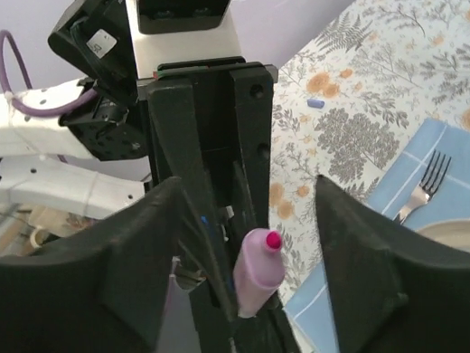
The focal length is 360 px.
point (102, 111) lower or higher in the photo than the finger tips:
higher
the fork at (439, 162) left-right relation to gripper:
right
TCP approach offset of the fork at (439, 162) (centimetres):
16.8
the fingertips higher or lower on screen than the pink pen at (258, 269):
higher
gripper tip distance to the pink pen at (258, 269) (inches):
1.4
